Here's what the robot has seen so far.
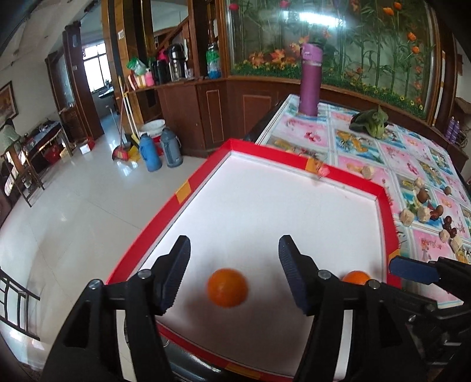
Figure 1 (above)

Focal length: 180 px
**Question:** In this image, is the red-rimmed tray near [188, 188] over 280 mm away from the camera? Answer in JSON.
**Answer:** {"result": false}

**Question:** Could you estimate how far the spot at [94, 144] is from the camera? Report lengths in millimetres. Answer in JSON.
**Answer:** {"result_mm": 2353}

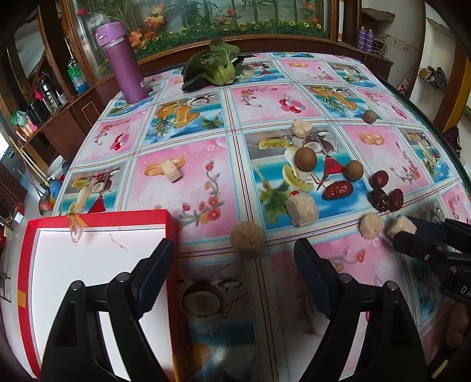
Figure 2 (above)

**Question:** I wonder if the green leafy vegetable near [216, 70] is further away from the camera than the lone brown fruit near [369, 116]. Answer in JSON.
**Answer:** {"result": true}

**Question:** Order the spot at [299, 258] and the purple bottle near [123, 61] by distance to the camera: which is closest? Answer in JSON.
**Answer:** {"result": "spot at [299, 258]"}

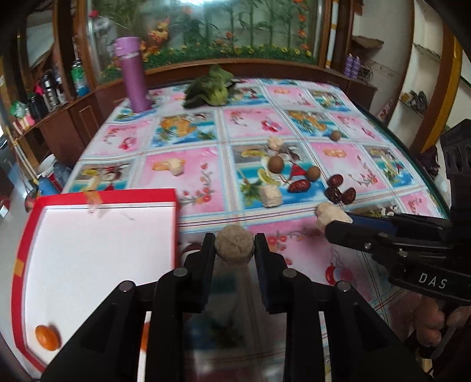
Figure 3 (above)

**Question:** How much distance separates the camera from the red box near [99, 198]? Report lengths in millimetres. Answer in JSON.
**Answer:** {"result_mm": 182}

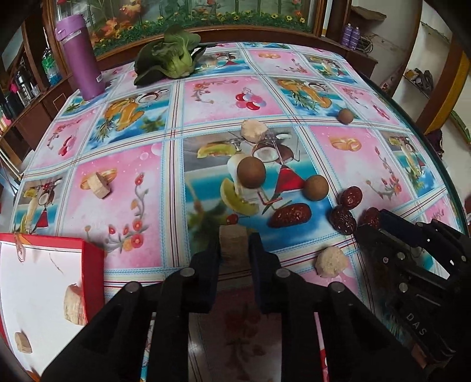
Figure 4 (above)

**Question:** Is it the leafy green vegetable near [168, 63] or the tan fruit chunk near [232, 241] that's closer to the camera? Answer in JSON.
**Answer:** {"result": "tan fruit chunk"}

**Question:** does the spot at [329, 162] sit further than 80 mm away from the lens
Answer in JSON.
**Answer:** {"result": true}

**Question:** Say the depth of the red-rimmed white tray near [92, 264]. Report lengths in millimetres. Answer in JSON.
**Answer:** {"result_mm": 96}

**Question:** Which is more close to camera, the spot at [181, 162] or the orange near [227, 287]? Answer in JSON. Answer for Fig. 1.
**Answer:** {"result": "orange near [227, 287]"}

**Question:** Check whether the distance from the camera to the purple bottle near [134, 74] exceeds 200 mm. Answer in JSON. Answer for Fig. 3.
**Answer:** {"result": true}

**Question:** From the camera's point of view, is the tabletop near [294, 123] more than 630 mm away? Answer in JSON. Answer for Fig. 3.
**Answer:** {"result": false}

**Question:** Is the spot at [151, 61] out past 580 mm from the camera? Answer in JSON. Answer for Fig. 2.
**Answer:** {"result": true}

